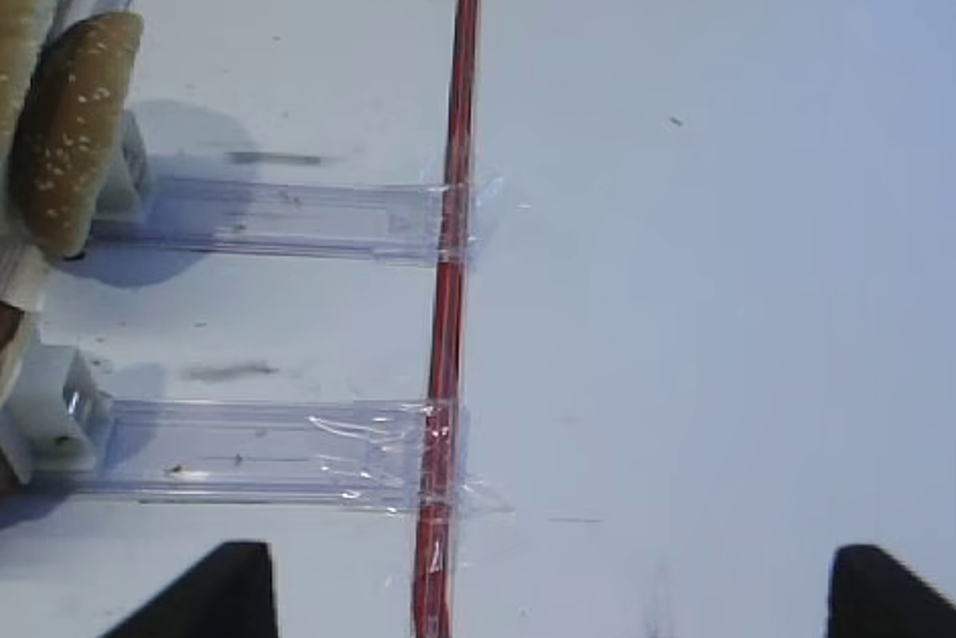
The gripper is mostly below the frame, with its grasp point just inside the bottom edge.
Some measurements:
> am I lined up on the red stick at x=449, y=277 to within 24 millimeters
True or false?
False.
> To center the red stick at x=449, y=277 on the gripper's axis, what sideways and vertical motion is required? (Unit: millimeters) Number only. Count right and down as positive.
-36, 36
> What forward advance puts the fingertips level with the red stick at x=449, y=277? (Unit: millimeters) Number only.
247
